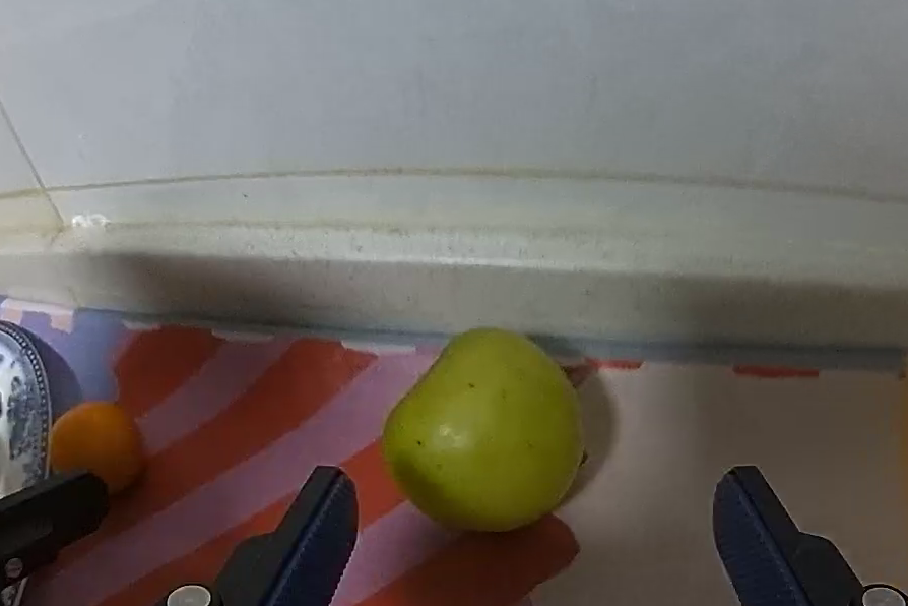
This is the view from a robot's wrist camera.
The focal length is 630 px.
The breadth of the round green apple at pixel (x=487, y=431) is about 4 centimeters.
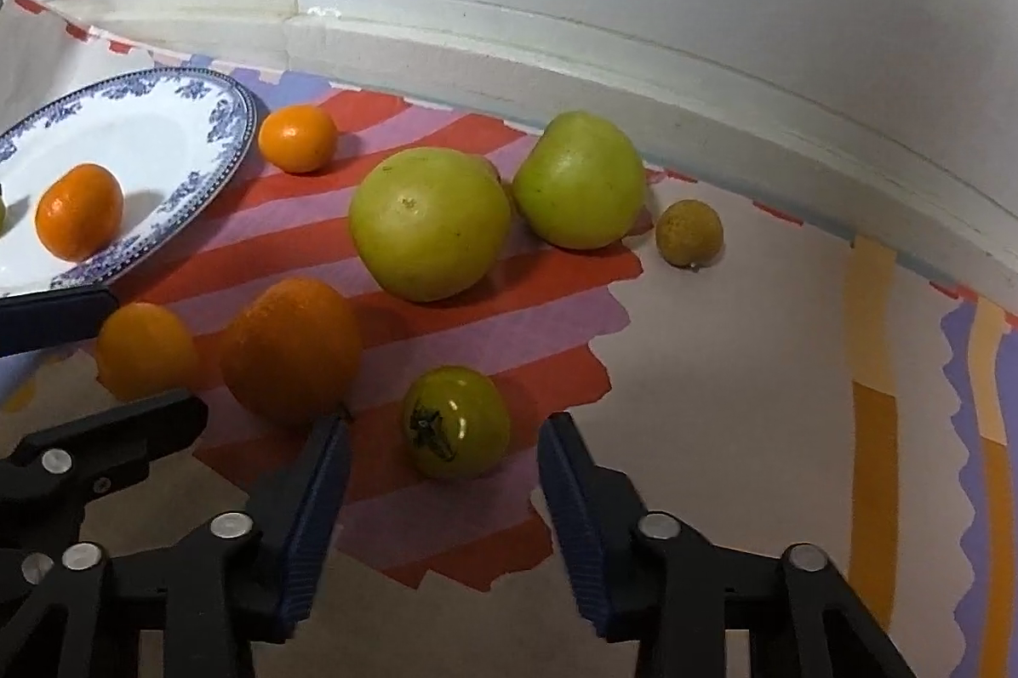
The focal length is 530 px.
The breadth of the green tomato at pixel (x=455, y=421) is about 3 centimeters.
